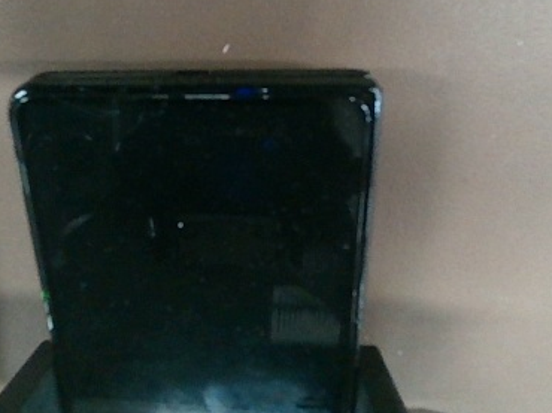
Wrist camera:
The phone at pixel [202, 257] closer than 20 centimetres to the lens? Answer yes or no.
Answer:
Yes
Tell me how far into the scene the spot at pixel [309, 106] sits, measured from the camera. Round it.
Answer:
About 11 centimetres
Estimate how far from the lens the spot at pixel [72, 300] is. Round it.
Answer:
About 13 centimetres
Looking at this photo, would you say the spot at pixel [382, 15] is nearer to the camera than the spot at pixel [82, 410]? Answer yes or no.
Answer:
Yes
Which one is more in the foreground, the spot at pixel [551, 361] or the spot at pixel [531, 100]?
Answer:
The spot at pixel [531, 100]
Along the viewing direction, how far away is the spot at pixel [345, 137]? Round it.
Answer:
About 11 centimetres
